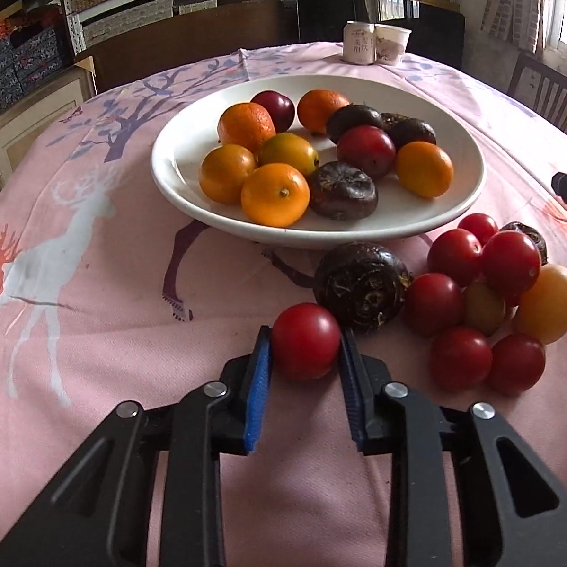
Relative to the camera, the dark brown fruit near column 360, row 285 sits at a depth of 115 mm.
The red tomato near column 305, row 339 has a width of 26 mm.
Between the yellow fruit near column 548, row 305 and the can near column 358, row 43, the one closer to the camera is the yellow fruit.
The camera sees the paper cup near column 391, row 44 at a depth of 434 mm.
